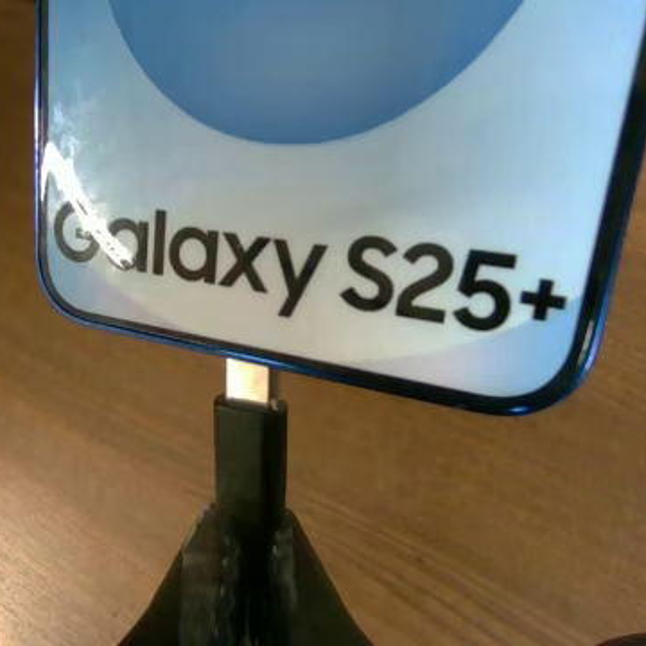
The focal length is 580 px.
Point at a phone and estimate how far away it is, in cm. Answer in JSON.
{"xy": [338, 169], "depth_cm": 6.6}
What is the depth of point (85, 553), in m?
0.410
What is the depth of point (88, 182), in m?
0.078
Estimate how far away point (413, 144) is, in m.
0.063
